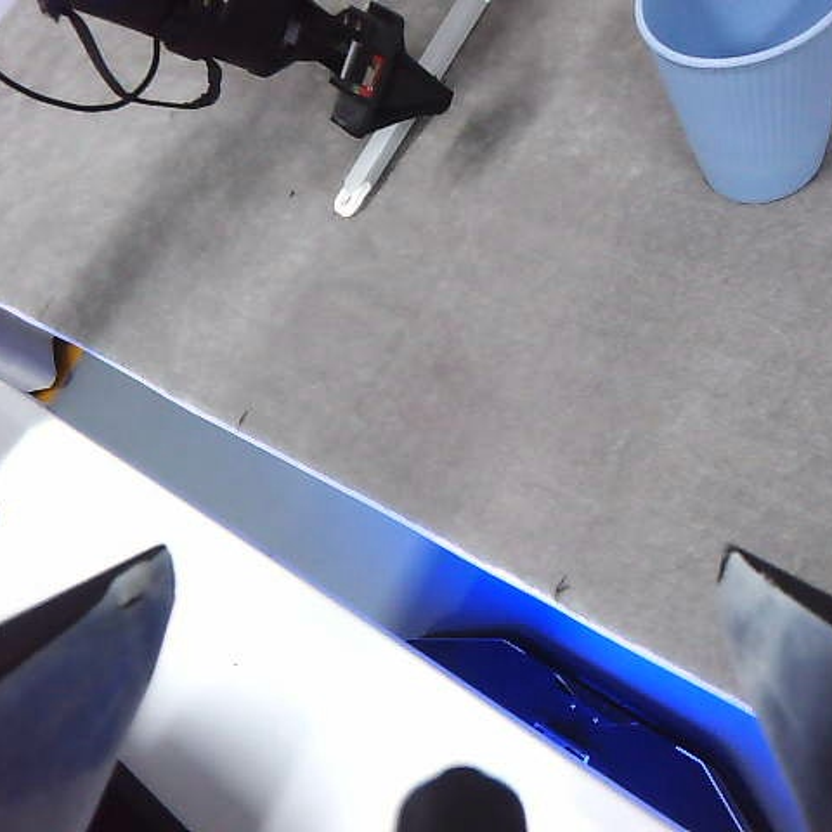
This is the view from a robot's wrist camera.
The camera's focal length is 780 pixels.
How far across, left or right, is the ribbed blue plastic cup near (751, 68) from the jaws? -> The lateral move that lines the hand up with the ribbed blue plastic cup near (751, 68) is 109 mm to the right.
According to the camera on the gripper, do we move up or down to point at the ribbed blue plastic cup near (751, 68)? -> To aim directly at the ribbed blue plastic cup near (751, 68), the end effector must shift, in its own camera frame, up.
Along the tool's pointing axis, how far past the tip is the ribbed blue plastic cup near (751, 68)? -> Along the gripper's pointing direction, the ribbed blue plastic cup near (751, 68) lies ahead of the fingertips by 194 mm.
